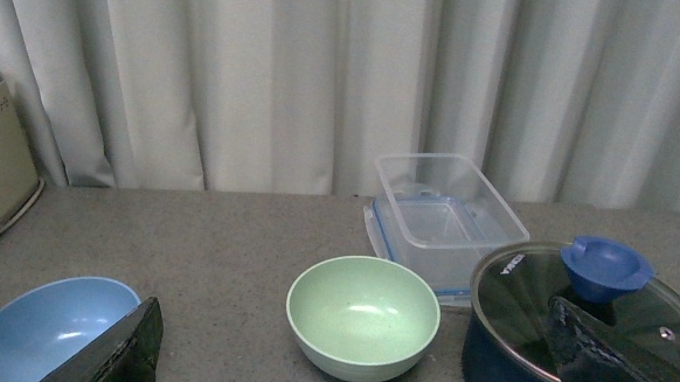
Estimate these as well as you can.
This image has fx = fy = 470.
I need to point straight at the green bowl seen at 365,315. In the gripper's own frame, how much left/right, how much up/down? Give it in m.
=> 0.050 meters right, 0.265 meters down
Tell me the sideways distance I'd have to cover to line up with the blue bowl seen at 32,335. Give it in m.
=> 0.266 meters left
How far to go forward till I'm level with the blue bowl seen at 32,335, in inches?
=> 9.3 inches
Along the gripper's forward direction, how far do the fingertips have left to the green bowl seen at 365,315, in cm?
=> 27.6 centimeters
